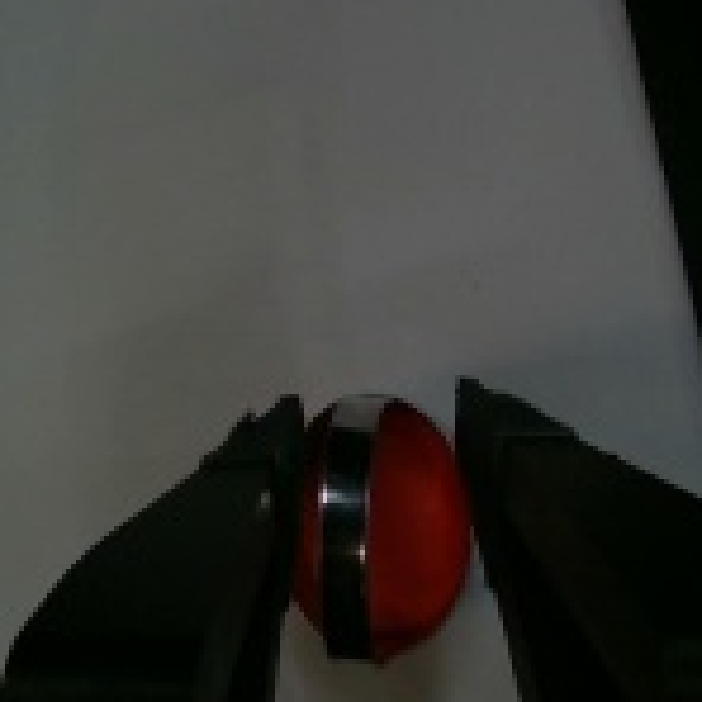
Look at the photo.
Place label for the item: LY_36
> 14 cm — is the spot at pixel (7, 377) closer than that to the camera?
No
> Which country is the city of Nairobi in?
Kenya
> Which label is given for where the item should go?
LY_36
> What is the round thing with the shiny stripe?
It's a rounded red object with a shiny, silvery band around it, possibly an ornament or a wrapped sweet.
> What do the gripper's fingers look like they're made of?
They look like dark plastic or rubber, though the dim light makes it hard to be sure.
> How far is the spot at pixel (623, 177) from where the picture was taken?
About 22.3 cm
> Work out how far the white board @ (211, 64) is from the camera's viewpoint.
About 25.4 cm
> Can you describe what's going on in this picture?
A dark two-fingered gripper has its fingers on either side of a rounded red object with a shiny band around it. Below is a plain, pale surface, and the scene is dimly lit. The upper right corner is nearly black.
